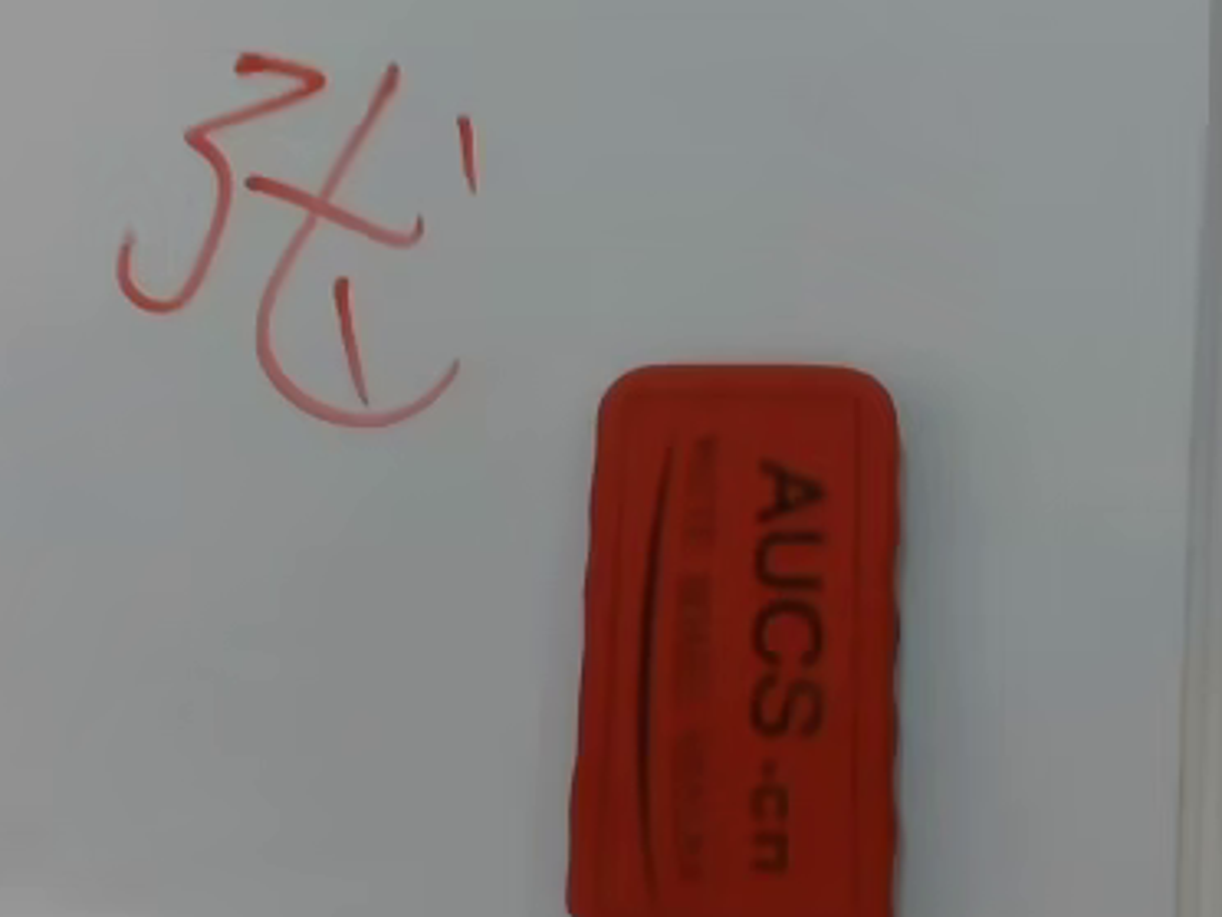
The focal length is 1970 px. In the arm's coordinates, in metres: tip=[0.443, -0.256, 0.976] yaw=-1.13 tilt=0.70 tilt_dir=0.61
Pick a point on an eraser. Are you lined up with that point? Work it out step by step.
Eraser: at (734, 816)
Spot straight below the gripper: (799, 860)
Offset right in the picture ≈ -0.011 m
Offset up in the picture ≈ 0.007 m
Picture right, in the arm's axes = (cos(yaw), sin(yaw)) = (cos(-1.13), sin(-1.13)) = (0.427, -0.904)
Picture up, in the arm's axes = (-sin(yaw), cos(yaw)) = (0.904, 0.427)
Move = offset right × picture right + offset up × picture up = -0.011 × (0.427, -0.904) + 0.007 × (0.904, 0.427) = (0.002, 0.013) m
New position = tip + move = (0.443, -0.256) + (0.002, 0.013) = (0.445, -0.243) m
Distance to move = √(0.002² + 0.013²) = 0.013 m
Lined up (within 0.02 m)? 0.013 < 0.02, so yes
